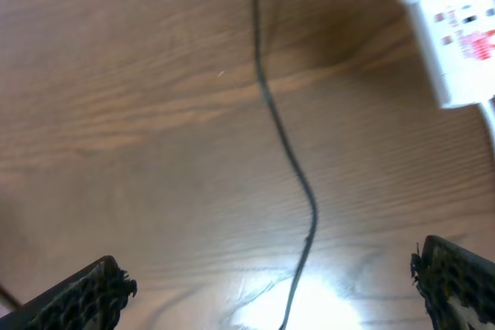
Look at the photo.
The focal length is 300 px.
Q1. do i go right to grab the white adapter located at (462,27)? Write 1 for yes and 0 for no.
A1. 1

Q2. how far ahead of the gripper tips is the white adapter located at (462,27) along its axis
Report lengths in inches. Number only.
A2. 8.5

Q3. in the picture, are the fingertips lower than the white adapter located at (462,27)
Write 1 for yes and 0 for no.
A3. 1

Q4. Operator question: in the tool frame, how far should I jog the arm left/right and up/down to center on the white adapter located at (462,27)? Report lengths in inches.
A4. 7.0 to the right and 2.8 up

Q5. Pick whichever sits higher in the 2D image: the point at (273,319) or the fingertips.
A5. the fingertips

